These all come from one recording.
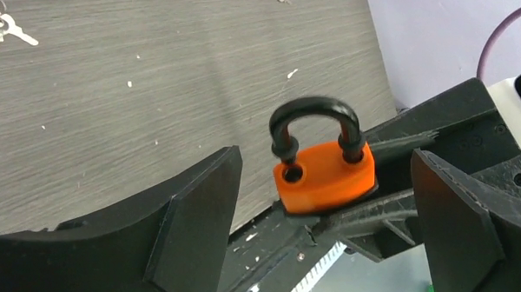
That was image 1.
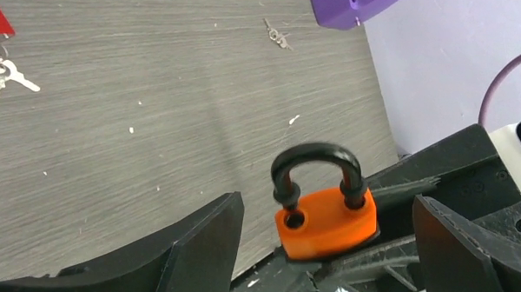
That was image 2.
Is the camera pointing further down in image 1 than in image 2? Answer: Yes
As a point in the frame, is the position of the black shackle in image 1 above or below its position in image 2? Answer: Above
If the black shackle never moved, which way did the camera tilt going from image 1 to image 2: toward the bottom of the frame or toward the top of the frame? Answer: Toward the top of the frame
